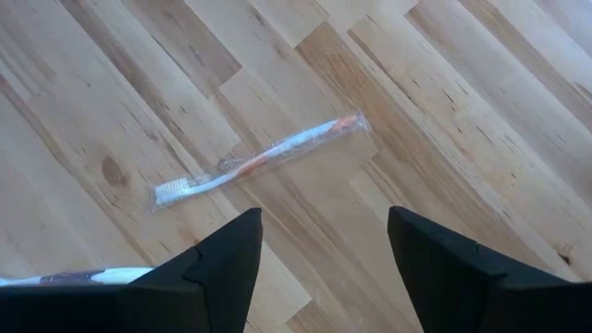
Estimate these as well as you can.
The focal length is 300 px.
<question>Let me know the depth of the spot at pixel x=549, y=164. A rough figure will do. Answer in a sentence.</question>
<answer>It's about 10 inches away.</answer>
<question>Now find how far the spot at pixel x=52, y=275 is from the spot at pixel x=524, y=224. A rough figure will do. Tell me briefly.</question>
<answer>About 16 inches, straight-line.</answer>
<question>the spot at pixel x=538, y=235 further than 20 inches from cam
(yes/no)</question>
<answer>no</answer>
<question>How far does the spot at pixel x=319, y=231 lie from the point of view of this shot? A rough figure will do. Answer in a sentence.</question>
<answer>That's 10 inches.</answer>
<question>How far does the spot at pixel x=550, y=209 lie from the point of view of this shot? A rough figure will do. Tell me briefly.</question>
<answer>10 inches.</answer>
